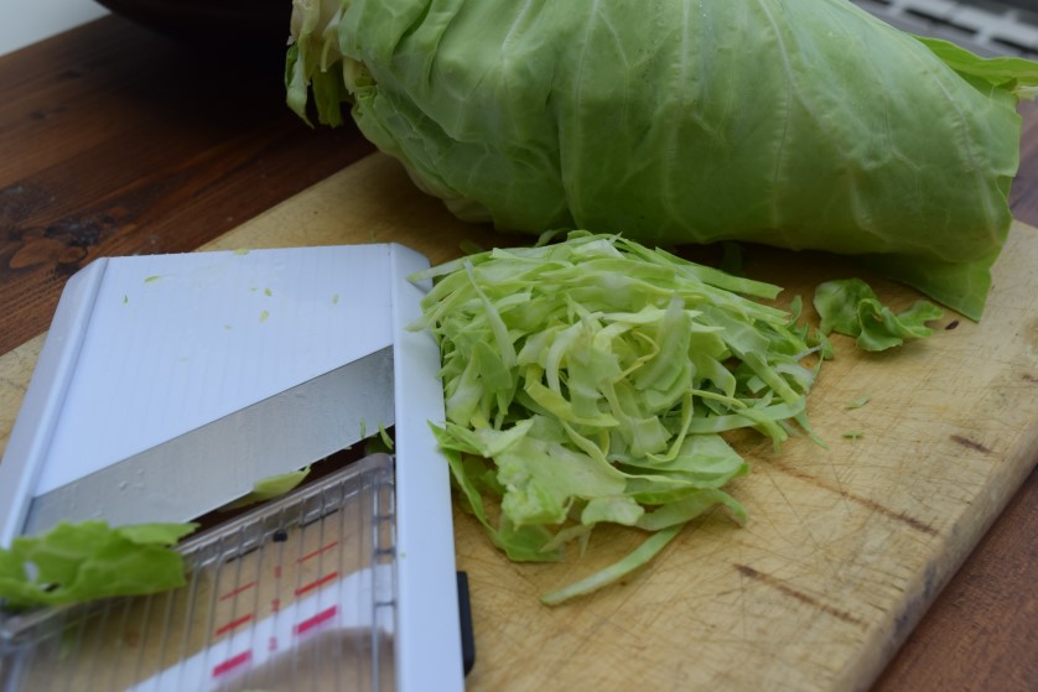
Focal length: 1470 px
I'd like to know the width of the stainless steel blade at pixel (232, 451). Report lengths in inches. 0.8 inches or so.
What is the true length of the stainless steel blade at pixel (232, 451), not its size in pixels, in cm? It's 10.5 centimeters long.
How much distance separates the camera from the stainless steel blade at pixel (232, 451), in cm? 39.5 centimeters or so.
